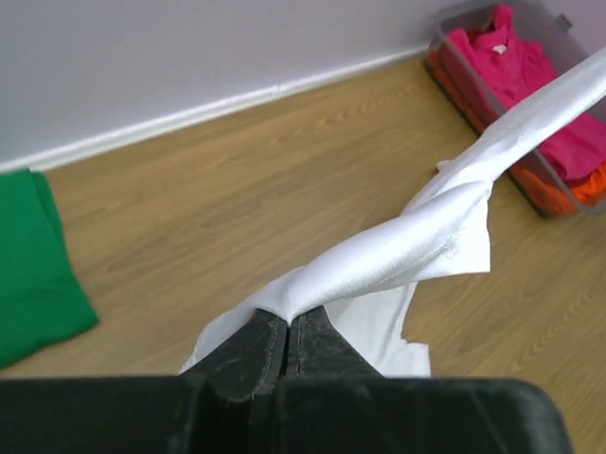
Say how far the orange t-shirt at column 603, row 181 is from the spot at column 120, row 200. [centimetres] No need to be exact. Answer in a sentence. Taking depth into account, the orange t-shirt at column 603, row 181 and the spot at column 120, row 200 are 78 cm apart.
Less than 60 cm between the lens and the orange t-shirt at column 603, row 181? nope
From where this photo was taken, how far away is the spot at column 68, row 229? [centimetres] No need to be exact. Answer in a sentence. Looking through the camera, the spot at column 68, row 229 is about 51 cm away.
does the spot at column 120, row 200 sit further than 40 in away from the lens nope
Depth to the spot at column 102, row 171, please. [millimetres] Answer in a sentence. From the viewpoint of this photo, the spot at column 102, row 171 is 553 mm away.
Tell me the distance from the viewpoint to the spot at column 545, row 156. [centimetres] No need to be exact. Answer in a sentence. The depth of the spot at column 545, row 156 is 72 cm.
